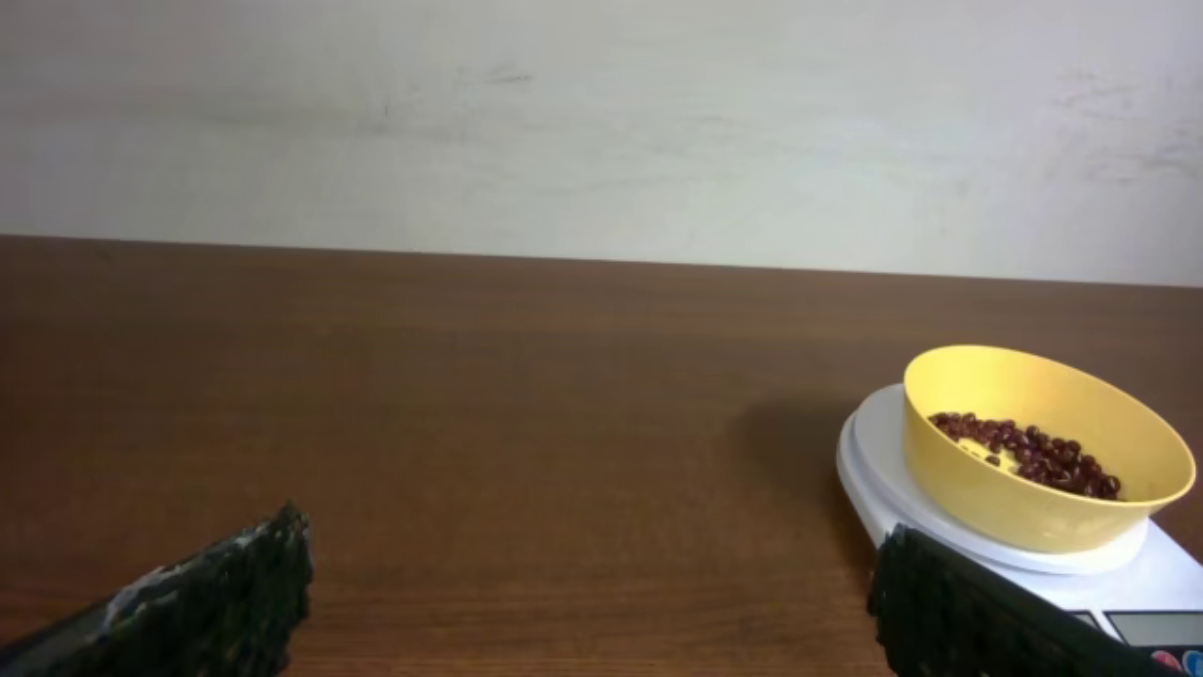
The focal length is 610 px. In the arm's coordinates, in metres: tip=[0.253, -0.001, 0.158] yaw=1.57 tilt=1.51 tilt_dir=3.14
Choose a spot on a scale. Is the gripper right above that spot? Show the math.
Scale: pixel (1124, 583)
Where the gripper would land: below the image
Offset right in the image ≈ 0.253 m
Offset up in the image ≈ 0.124 m
Image right, in the arm's axes = (cos(yaw), sin(yaw)) = (cos(1.57), sin(1.57)) = (0.001, 1.000)
Image up, in the arm's axes = (-sin(yaw), cos(yaw)) = (-1.000, 0.001)
Move = offset right × image right + offset up × image up = 0.253 × (0.001, 1.000) + 0.124 × (-1.000, 0.001) = (-0.124, 0.253) m
Goal = tip + move = (0.253, -0.001) + (-0.124, 0.253) = (0.129, 0.252) m
Distance to move = √((-0.124)² + 0.253²) = 0.282 m
Lined up (within 0.02 m)? 0.282 ≥ 0.02, so no
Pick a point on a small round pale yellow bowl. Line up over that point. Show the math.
Small round pale yellow bowl: pixel (1000, 384)
Where the gripper would land: below the image
Offset right in the image ≈ 0.231 m
Offset up in the image ≈ 0.220 m
Image right, in the arm's axes = (cos(yaw), sin(yaw)) = (cos(1.57), sin(1.57)) = (0.001, 1.000)
Image up, in the arm's axes = (-sin(yaw), cos(yaw)) = (-1.000, 0.001)
Move = offset right × image right + offset up × image up = 0.231 × (0.001, 1.000) + 0.220 × (-1.000, 0.001) = (-0.220, 0.231) m
Goal = tip + move = (0.253, -0.001) + (-0.220, 0.231) = (0.033, 0.230) m
Distance to move = √((-0.220)² + 0.231²) = 0.319 m
Lined up before the move (within 0.02 m)? 0.319 ≥ 0.02, so no
